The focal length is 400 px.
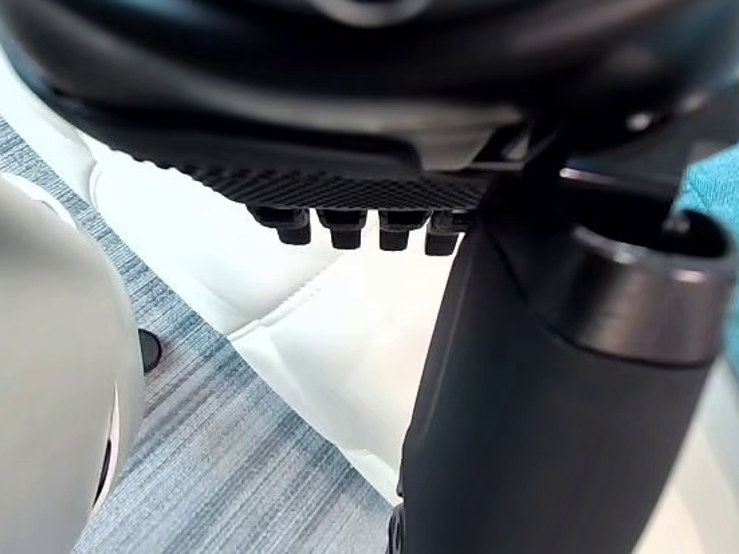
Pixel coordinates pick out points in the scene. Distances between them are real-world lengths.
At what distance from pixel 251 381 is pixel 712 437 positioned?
1.747ft

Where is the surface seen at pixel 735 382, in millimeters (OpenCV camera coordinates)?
(229, 66, 238)

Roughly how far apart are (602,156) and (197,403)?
0.61 meters

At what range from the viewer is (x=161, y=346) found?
55.9 cm

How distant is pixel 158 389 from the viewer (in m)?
0.55

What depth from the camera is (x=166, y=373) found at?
1.823 ft

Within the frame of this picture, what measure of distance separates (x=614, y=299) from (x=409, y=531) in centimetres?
5.6

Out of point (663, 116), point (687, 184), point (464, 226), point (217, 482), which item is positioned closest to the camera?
point (663, 116)

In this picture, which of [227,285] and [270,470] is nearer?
[227,285]

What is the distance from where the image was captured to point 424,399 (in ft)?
0.23

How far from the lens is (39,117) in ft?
1.05

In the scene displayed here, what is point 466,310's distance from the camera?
0.06m

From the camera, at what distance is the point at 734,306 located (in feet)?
0.77

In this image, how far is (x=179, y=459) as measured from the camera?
0.54m

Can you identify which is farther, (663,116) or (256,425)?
(256,425)

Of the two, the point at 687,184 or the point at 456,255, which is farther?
the point at 687,184

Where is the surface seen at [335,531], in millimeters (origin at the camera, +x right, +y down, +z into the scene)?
(-52, 392, 594)

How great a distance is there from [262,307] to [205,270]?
0.05m

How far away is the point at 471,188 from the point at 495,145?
0.038 ft

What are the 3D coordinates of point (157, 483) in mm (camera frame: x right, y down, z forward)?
(-284, 277, 527)

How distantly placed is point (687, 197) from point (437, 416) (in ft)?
0.83

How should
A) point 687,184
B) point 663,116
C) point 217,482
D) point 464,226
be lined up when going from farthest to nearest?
point 217,482
point 687,184
point 464,226
point 663,116

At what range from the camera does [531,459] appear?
0.05 meters
